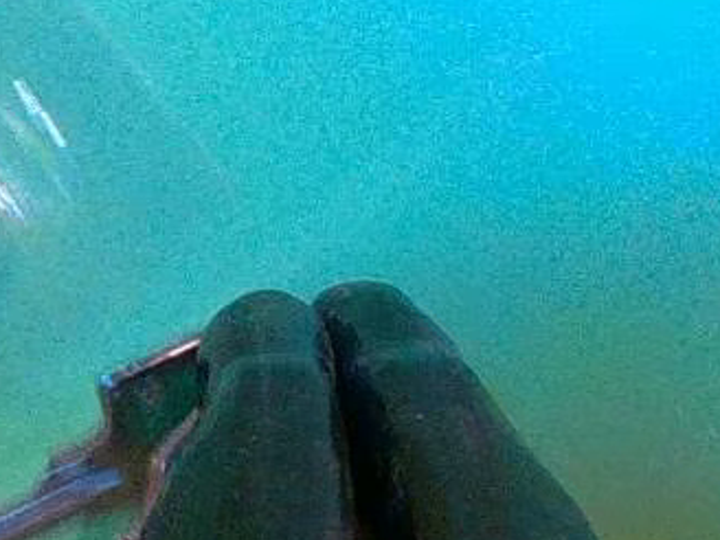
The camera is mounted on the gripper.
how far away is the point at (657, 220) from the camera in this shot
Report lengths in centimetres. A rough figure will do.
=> 10 cm
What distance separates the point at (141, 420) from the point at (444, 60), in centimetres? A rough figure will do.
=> 6 cm
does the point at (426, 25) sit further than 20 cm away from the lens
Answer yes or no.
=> No
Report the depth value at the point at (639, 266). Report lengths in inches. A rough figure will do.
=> 4 in
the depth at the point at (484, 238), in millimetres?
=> 102 mm
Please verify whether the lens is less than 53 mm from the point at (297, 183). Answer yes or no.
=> No
